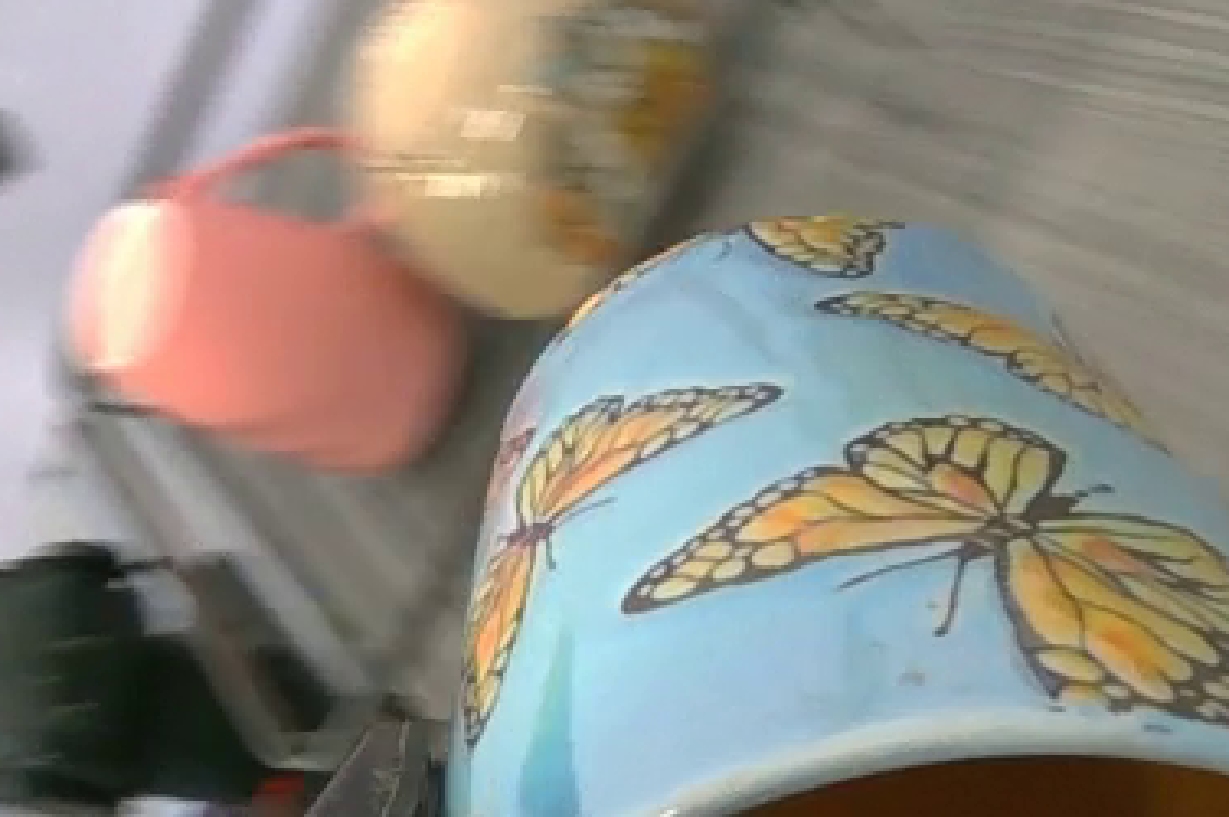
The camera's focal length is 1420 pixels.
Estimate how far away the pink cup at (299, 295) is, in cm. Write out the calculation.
Real size ≈ 12.9 cm
Endpoints: (96, 228), (465, 351)
Apparent size = √((465 − 96)² + (351 − 228)²) = 389 px
Depth = focal length × real size / apparent size = 1420 × 12.9 / 389 = 47.1 cm
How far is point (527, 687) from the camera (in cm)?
10.9
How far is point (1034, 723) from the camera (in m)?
0.084
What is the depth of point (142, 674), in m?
0.500
